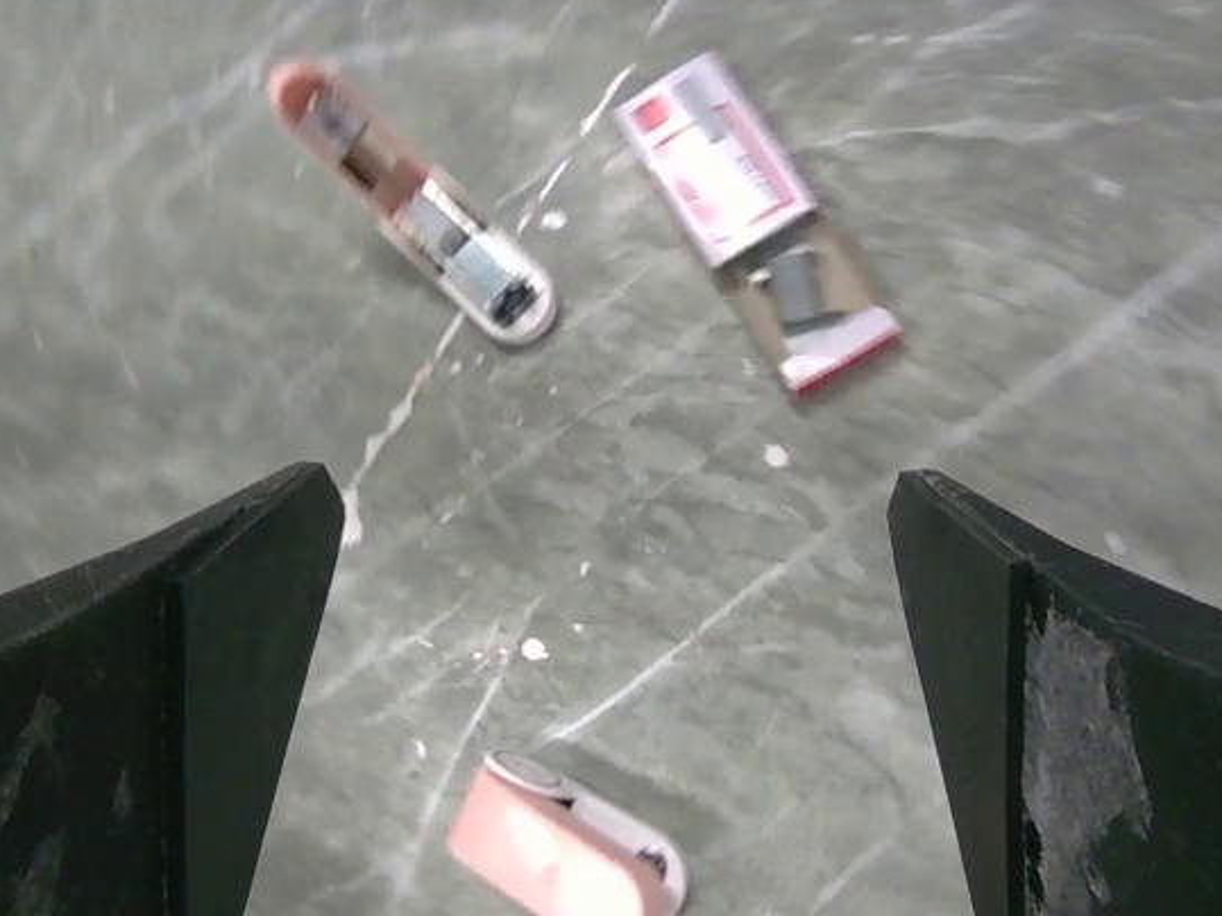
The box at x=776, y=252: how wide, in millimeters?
Around 39 mm.
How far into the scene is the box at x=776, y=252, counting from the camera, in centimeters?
Around 31.6 cm.
